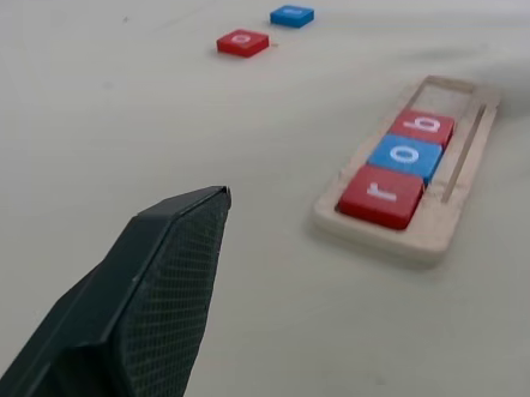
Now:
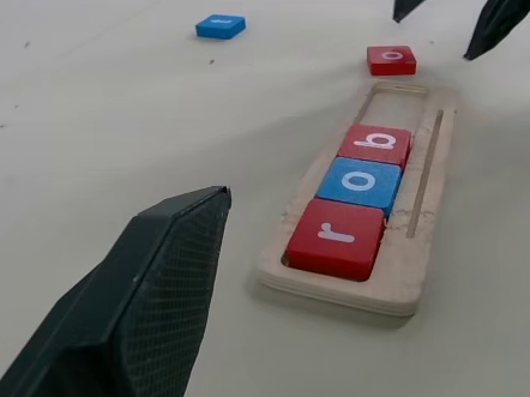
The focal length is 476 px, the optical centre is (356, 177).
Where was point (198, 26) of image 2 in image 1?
[272, 15]
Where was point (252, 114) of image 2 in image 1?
[315, 93]
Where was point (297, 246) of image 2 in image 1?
[348, 198]
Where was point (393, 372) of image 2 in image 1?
[417, 305]
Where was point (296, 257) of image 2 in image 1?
[347, 206]
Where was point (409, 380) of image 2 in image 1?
[430, 312]
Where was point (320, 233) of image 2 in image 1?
[368, 190]
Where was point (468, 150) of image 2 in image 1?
[505, 141]
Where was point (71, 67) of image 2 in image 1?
[161, 41]
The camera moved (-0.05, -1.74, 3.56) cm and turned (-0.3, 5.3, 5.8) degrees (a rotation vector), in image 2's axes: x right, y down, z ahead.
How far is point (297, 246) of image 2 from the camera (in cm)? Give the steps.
Match in image 1: (348, 198)
Lens distortion: small
With the camera's turn undone = (348, 198) rotated by (0.3, -5.3, -5.8) degrees = (306, 199)
Shift in y = 199 − 246 = -47 px
Pixels from centre = 199 − 177 = 22 px
Depth = (focal length × move down − pixels from centre × move ahead) ÷ shift = (476 × (-1.74) − 22 × 3.56) ÷ (-47) = (-828.24 − 78.32) ÷ (-47) = -906.56 ÷ (-47) = 19.3 cm
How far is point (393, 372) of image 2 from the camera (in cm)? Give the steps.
Match in image 1: (417, 305)
Lens distortion: small
With the camera's turn undone = (417, 305) rotated by (0.3, -5.3, -5.8) degrees = (385, 297)
Shift in y = 297 − 372 = -75 px
Pixels from centre = 297 − 177 = 120 px
Depth = (focal length × move down − pixels from centre × move ahead) ÷ shift = (476 × (-1.74) − 120 × 3.56) ÷ (-75) = (-828.24 − 427.2) ÷ (-75) = -1255.44 ÷ (-75) = 16.7 cm
